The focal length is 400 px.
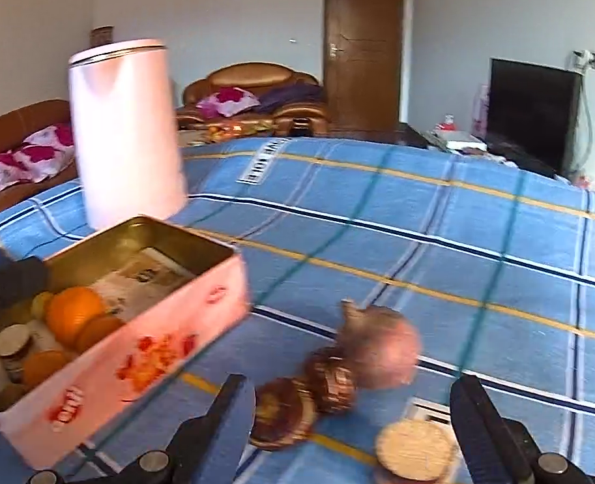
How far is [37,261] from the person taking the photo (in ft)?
0.556

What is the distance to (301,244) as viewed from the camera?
38.3 centimetres

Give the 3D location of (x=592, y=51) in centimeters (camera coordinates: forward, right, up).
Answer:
(122.3, 120.7, 86.1)

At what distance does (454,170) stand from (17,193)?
2225mm

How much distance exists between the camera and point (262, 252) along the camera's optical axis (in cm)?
37.4

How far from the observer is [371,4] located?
382.2cm

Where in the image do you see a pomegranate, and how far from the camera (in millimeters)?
(384, 344), 202 millimeters

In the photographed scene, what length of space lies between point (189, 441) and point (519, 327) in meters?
0.256

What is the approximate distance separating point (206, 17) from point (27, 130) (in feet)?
7.526

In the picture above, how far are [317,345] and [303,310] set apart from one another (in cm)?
4.0

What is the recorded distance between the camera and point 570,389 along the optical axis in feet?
0.641

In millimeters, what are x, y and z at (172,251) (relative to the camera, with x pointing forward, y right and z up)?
(354, -115, -7)

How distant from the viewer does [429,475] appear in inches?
5.46

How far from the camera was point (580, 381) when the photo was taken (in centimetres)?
19.9

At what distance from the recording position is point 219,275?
10.36 inches

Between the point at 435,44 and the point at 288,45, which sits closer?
the point at 435,44

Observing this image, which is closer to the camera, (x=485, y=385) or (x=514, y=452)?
(x=514, y=452)

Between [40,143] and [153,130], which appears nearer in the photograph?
[153,130]
